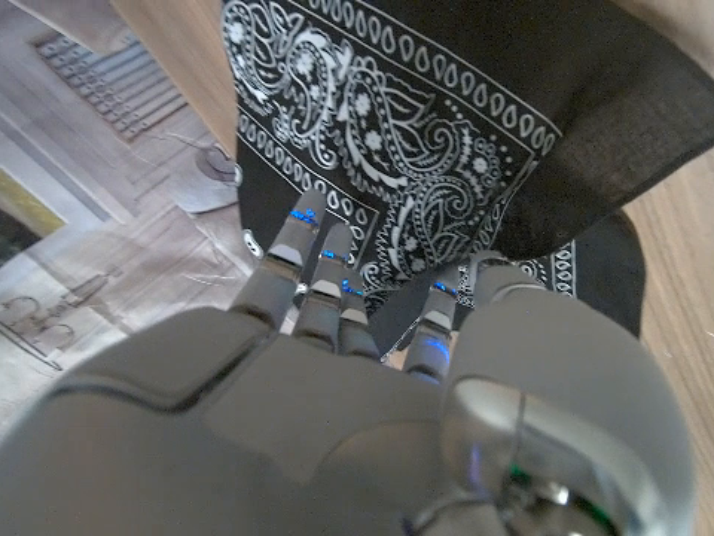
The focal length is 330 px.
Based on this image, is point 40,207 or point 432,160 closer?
point 432,160

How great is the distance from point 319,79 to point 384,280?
0.389 ft

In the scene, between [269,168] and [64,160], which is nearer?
[269,168]

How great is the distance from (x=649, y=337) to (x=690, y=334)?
0.03 meters

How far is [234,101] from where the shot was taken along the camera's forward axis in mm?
440

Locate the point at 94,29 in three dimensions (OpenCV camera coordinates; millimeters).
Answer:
(-351, -301, 526)

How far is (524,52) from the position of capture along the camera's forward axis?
156 mm

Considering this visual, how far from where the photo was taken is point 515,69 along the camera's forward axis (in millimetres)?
160

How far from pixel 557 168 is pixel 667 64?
55mm

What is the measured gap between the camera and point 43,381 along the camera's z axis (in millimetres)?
456

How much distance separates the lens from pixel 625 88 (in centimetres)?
13.2

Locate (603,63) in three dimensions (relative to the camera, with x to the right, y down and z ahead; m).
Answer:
(0.112, -0.086, 0.137)

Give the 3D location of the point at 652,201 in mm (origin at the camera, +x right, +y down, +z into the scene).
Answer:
(166, -35, 164)

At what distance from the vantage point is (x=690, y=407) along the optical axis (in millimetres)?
219

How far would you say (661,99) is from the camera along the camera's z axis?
0.12 meters

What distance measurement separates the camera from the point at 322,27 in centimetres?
19.5

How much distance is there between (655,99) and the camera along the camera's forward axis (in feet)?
0.41

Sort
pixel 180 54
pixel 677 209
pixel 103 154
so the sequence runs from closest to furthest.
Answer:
pixel 677 209 → pixel 180 54 → pixel 103 154

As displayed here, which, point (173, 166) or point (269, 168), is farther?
point (173, 166)

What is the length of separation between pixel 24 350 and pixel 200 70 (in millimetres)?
371

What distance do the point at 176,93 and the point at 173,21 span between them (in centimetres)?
15.7

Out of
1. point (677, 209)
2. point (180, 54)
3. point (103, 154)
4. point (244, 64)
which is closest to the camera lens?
point (677, 209)

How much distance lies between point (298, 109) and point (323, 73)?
0.02 meters
